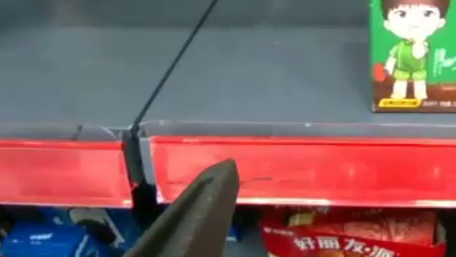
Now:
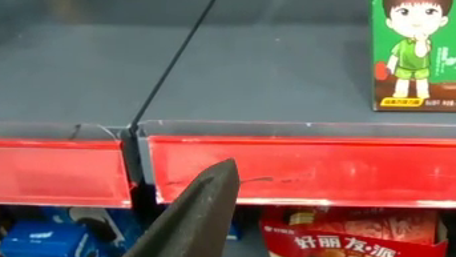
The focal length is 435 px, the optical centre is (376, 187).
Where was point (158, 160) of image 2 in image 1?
[159, 160]
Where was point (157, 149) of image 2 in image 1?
[158, 150]
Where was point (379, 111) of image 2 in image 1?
[378, 111]
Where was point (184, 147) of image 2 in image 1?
[184, 147]
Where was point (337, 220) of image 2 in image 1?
[336, 221]
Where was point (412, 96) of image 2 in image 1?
[410, 97]
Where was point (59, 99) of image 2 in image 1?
[60, 100]
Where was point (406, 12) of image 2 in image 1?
[403, 14]
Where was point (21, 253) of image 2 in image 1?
[22, 254]
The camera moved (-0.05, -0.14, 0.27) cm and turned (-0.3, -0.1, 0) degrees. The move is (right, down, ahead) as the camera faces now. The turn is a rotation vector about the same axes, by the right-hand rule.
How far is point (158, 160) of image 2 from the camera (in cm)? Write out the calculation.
In image 1: (159, 160)
Lens distortion: small
With the camera's turn undone = (159, 160) rotated by (0.3, 0.1, 0) degrees = (160, 158)
Disparity in x = 160 - 158 = 2 px, too small to triangulate
Estimated depth ~ 26.5 cm
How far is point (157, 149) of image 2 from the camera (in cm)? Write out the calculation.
In image 1: (158, 150)
Lens distortion: small
With the camera's turn undone = (158, 150) rotated by (0.3, 0.1, 0) degrees = (159, 148)
Disparity in x = 159 - 157 = 2 px, too small to triangulate
Estimated depth ~ 26.1 cm
